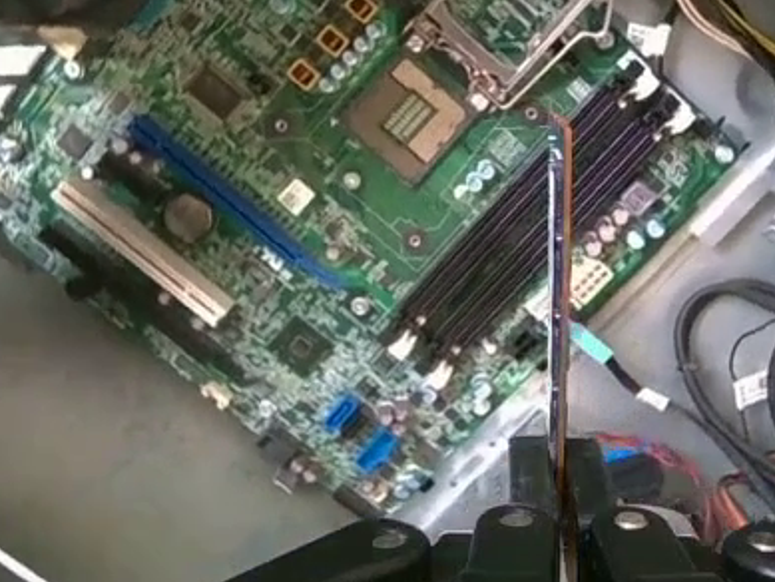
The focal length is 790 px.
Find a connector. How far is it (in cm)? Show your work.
Pixel: (76, 196)
Edge pixels: (62, 183), (221, 316)
Apparent span = sqrt((221 - 62)^2 + (316 - 183)^2) = 207 px
Real span: about 8.5 cm
Distance from the camera = focal length * real span / apparent span = 790 * 8.5 / 207 = 32.4 cm
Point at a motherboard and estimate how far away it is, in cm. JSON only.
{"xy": [285, 176], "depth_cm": 34.0}
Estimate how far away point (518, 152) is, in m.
0.340
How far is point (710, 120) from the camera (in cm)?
33.9
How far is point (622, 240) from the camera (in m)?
0.348
